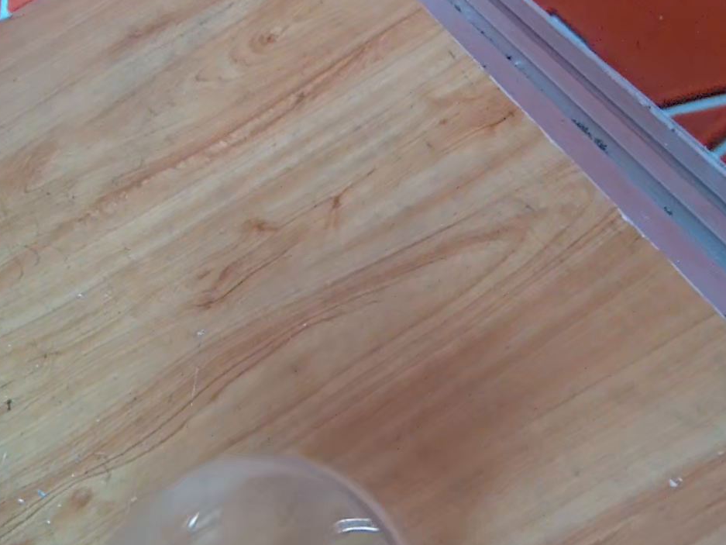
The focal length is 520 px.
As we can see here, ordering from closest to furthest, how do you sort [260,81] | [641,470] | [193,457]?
[641,470] → [193,457] → [260,81]

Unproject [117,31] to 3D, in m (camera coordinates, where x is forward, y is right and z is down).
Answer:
(0.349, -0.165, -0.148)

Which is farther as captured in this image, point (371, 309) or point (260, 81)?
point (260, 81)

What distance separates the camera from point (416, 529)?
0.617ft

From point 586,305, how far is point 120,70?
0.988ft

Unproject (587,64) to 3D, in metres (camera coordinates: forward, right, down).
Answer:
(0.327, 0.132, -0.113)

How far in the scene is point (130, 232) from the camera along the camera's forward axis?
270mm

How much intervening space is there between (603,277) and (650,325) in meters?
0.025

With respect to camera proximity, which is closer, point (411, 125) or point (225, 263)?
point (225, 263)

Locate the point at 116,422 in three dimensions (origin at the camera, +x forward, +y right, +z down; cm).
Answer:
(22.4, -11.1, 6.3)

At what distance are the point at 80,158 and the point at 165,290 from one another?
111 millimetres

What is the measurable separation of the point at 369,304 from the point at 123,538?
13.7cm

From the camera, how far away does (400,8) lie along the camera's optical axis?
31.7 centimetres

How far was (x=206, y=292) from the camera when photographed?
0.247m

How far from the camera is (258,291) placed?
0.799 feet

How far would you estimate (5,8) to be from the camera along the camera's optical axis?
0.411 metres

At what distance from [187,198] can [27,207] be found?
0.100 metres

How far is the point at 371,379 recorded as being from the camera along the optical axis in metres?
0.217

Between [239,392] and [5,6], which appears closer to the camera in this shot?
[239,392]

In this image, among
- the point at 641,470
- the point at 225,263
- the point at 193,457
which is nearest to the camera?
the point at 641,470

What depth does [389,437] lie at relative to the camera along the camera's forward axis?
0.205 m

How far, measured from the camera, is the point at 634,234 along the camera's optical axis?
0.759 feet

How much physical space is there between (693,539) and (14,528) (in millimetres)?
264
